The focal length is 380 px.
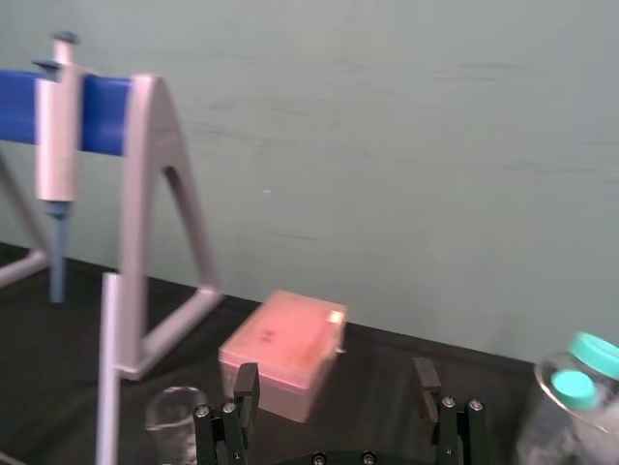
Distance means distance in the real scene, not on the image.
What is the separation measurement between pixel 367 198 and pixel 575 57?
36.1 centimetres

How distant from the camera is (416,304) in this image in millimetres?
735

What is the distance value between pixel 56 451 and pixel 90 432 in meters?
0.024

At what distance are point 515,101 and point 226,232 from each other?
1.891 feet

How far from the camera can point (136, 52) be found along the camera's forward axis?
2.342 feet

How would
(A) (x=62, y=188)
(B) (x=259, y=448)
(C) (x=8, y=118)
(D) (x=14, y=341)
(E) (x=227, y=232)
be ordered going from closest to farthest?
(B) (x=259, y=448)
(A) (x=62, y=188)
(C) (x=8, y=118)
(D) (x=14, y=341)
(E) (x=227, y=232)

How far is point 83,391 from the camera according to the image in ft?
1.144

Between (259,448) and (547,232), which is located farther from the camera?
(547,232)

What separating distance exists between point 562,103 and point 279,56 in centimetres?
44.4

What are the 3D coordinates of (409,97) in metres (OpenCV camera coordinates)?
(0.153, -0.225, 0.604)

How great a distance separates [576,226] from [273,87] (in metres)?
0.549

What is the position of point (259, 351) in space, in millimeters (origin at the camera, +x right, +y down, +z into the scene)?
(-47, 99, 336)

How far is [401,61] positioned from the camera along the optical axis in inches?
23.22

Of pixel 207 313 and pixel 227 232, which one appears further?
pixel 227 232

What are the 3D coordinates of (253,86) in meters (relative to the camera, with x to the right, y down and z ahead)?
(-0.105, -0.269, 0.673)

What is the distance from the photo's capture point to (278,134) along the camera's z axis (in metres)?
0.693

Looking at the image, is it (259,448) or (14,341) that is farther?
(14,341)

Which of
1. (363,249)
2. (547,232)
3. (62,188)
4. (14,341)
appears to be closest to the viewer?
(62,188)

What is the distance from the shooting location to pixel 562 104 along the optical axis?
547mm

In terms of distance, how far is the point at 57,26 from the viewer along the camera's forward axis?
2.439ft

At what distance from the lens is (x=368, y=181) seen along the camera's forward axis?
67.4 centimetres

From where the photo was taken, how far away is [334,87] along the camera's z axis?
0.634 m

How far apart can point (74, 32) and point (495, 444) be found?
0.944m
